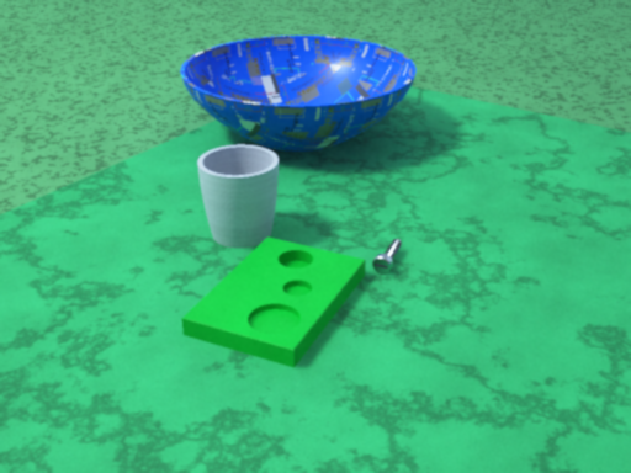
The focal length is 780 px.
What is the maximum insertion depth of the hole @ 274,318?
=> roughly 4 mm
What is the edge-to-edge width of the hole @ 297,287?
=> roughly 16 mm
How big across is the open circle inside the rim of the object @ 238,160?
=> roughly 42 mm
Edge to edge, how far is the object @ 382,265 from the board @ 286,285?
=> roughly 5 mm
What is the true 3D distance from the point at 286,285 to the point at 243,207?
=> roughly 62 mm
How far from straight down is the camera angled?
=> roughly 61 deg
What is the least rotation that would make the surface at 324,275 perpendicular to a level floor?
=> roughly 90 deg
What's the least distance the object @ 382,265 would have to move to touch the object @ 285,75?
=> roughly 119 mm
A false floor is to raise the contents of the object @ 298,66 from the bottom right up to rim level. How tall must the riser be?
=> roughly 49 mm
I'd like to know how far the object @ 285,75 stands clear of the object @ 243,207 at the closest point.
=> roughly 60 mm
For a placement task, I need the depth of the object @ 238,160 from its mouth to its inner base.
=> roughly 45 mm
